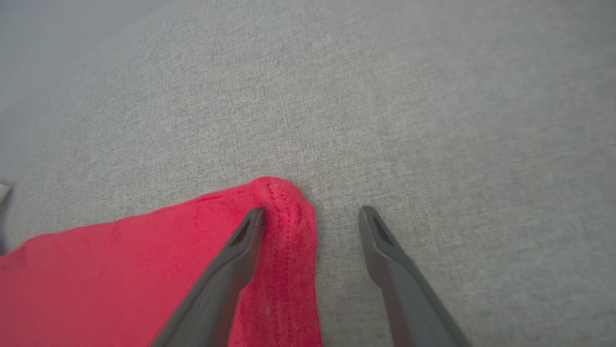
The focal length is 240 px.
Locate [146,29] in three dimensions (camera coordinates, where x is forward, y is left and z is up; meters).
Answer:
(0.181, 0.127, 0.128)

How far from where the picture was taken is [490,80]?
9.4 cm

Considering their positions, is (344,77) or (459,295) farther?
(344,77)

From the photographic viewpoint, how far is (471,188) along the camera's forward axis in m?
0.09

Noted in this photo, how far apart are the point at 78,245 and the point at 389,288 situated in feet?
0.60

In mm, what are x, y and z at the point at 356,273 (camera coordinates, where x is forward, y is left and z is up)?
(95, -19, -32)

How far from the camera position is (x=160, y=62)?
0.16 meters

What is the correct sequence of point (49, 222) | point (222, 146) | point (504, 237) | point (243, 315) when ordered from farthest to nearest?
1. point (49, 222)
2. point (222, 146)
3. point (243, 315)
4. point (504, 237)

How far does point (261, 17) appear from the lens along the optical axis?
0.14m

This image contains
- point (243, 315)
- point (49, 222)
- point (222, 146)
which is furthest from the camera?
point (49, 222)

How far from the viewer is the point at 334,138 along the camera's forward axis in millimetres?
108

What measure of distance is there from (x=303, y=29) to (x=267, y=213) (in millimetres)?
101

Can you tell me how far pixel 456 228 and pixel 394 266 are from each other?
0.03 m

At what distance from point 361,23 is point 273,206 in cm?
10.1

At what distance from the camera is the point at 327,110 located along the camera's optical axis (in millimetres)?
112

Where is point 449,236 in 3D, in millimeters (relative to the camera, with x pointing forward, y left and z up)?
(88, -53, -17)

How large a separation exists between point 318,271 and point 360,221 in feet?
0.09

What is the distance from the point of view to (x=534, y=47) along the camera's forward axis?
0.298 feet

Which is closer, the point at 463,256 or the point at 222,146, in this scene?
the point at 463,256

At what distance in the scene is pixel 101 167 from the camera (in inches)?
6.06

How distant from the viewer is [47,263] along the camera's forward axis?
150 mm

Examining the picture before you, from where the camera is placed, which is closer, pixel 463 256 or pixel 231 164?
pixel 463 256

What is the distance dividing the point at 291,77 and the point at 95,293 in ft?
0.54
